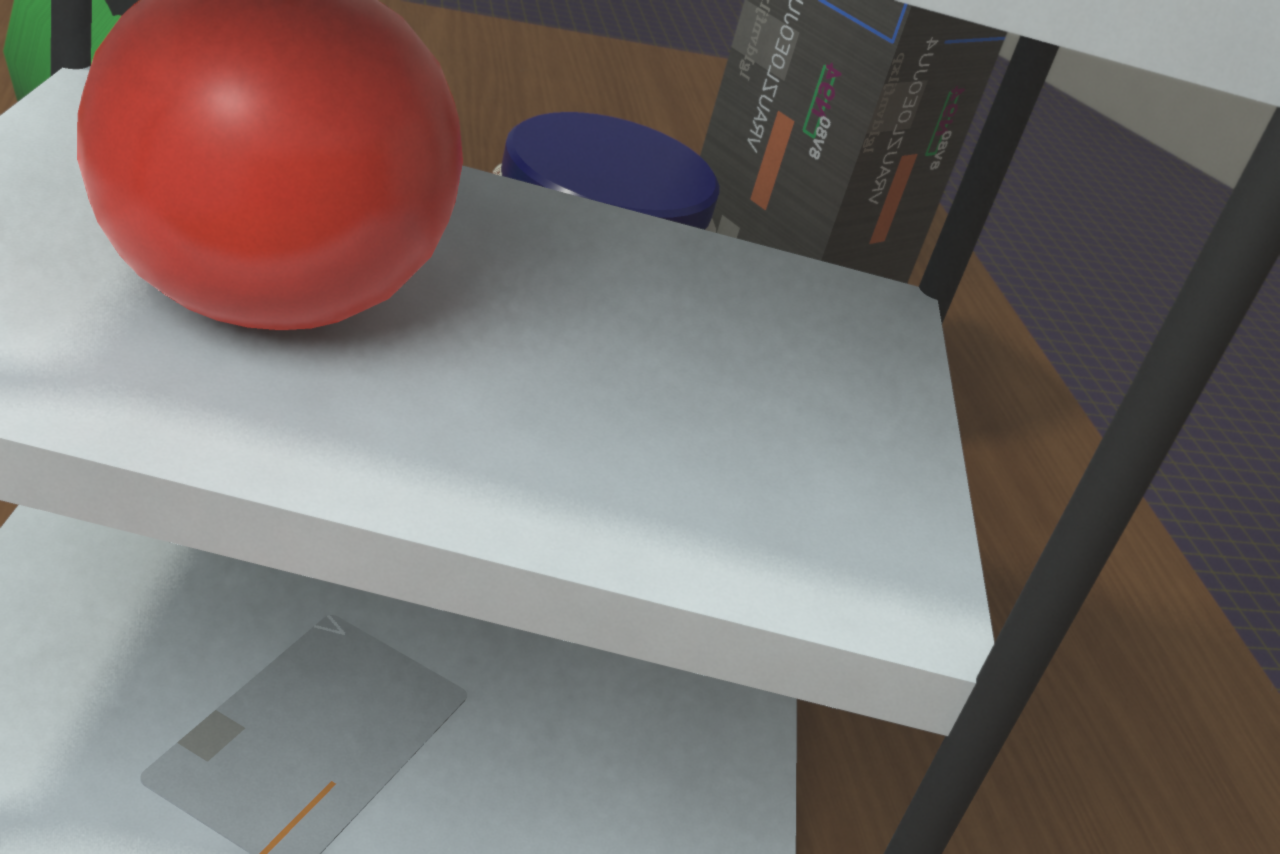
The distance of the card located at x=305, y=741 from point x=308, y=422 is about 5.7 in.
The range from the camera to the card located at x=305, y=741 is 16.0 in.
Looking through the camera, point x=308, y=422 is about 11.7 in away.
Point x=534, y=589 and point x=763, y=843 differ in depth, and the closer of them is point x=534, y=589.
Comparing point x=109, y=348 with point x=4, y=15, the object at greater depth is point x=4, y=15.
The range from the camera to point x=880, y=55 is 20.1 in.
